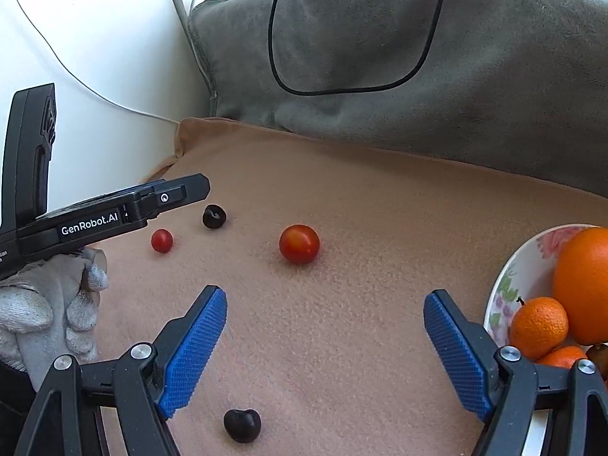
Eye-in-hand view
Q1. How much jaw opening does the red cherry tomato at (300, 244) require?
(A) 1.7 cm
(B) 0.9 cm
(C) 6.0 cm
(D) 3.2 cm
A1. D

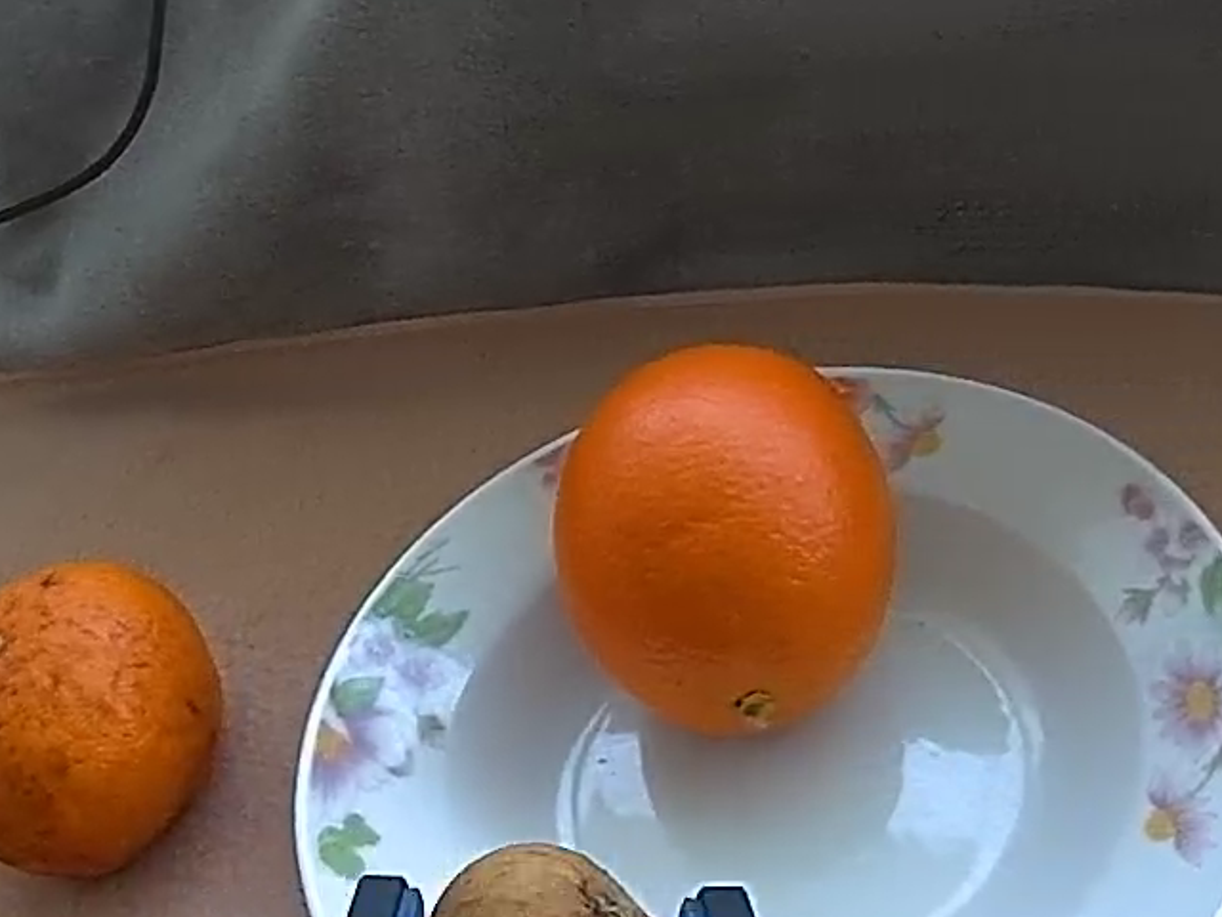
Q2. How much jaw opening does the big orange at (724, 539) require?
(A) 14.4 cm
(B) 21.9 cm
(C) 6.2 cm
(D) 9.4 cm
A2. C

